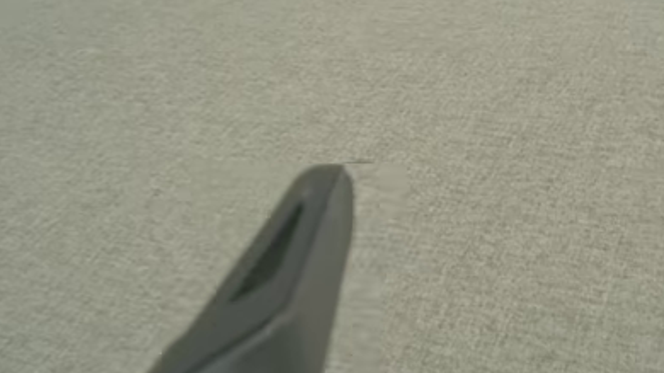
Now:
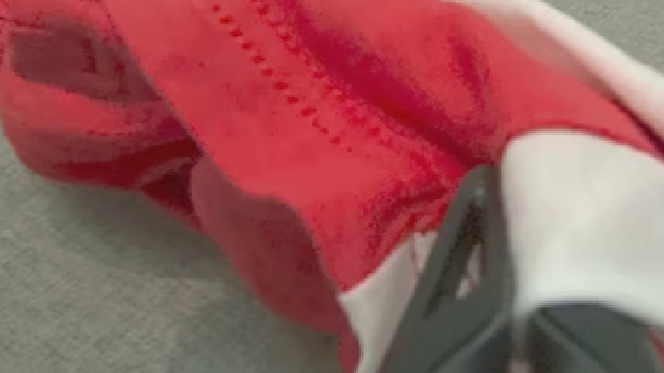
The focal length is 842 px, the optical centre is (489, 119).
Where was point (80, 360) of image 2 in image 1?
out of view
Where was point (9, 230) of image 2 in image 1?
out of view
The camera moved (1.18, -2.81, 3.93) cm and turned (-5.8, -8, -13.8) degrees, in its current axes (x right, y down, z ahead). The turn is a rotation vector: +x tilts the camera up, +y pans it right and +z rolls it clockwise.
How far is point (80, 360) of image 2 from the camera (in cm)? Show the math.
In image 1: out of view, so can't triangulate
Depth ≈ 19.7 cm
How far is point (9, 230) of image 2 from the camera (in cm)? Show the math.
In image 1: out of view, so can't triangulate
Depth ≈ 22.8 cm
